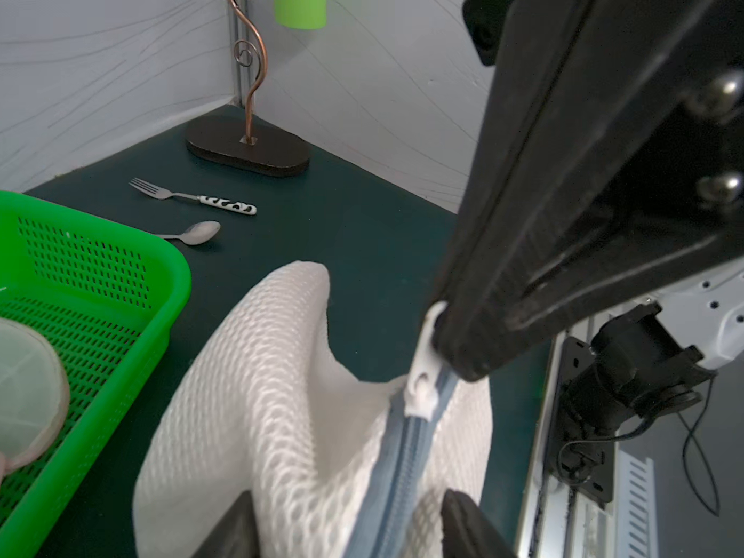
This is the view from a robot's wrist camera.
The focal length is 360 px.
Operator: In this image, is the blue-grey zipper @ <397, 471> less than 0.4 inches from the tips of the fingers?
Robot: No
